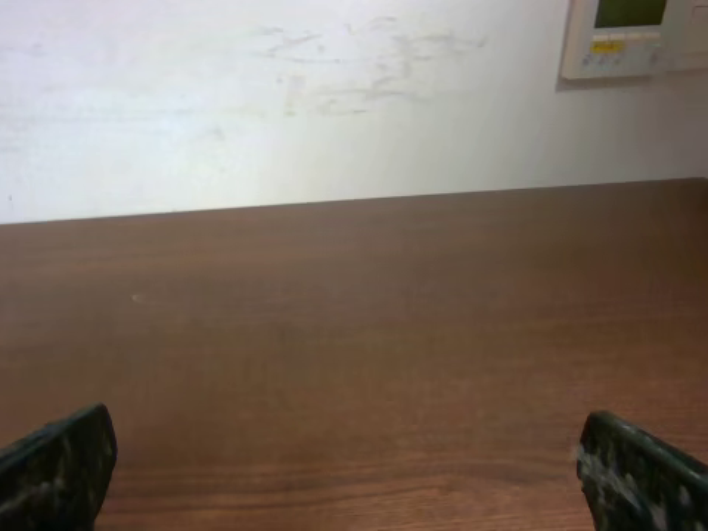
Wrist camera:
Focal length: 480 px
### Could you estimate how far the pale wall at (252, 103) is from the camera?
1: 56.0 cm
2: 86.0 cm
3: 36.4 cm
1

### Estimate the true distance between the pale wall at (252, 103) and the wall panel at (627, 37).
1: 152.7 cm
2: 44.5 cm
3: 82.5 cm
2

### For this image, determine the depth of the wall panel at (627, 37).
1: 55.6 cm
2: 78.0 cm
1

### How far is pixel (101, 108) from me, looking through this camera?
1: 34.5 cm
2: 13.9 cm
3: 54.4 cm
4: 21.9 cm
3

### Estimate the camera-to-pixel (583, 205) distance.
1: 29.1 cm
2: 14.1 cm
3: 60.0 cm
3

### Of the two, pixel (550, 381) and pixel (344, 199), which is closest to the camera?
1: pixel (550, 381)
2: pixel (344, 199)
1

